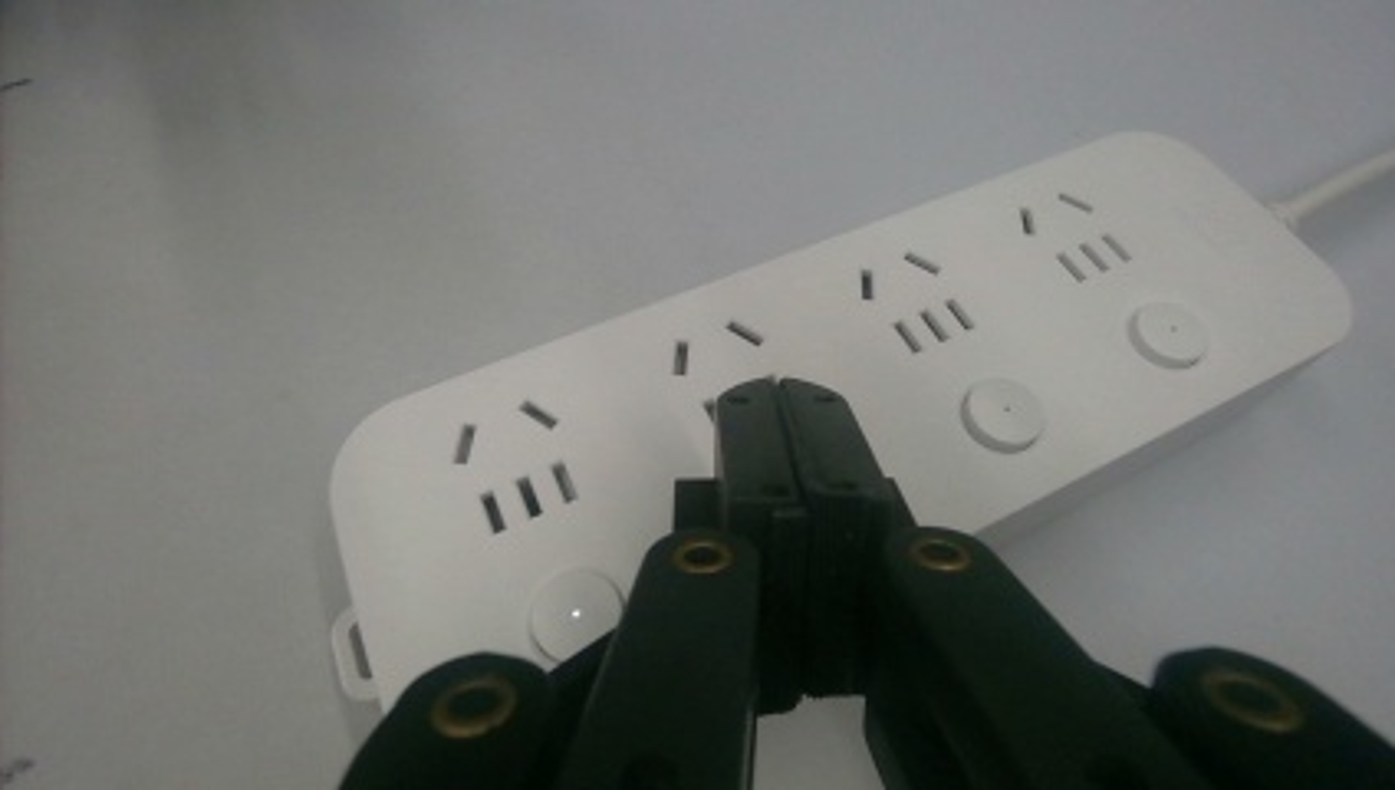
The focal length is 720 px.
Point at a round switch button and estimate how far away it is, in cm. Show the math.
Position in the image: (1005, 419)
Opposite edges: (973, 385), (1031, 444)
Span in the image = sqrt((1031 - 973)**2 + (444 - 385)**2) = 83 px
Actual span ~ 1.5 cm
Depth = focal length * actual span / span in the image = 720 * 1.5 / 83 = 13.0 cm
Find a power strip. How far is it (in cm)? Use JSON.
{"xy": [1038, 324], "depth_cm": 14.4}
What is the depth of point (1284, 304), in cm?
14.8
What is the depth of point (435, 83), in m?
0.22
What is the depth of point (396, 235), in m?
0.19
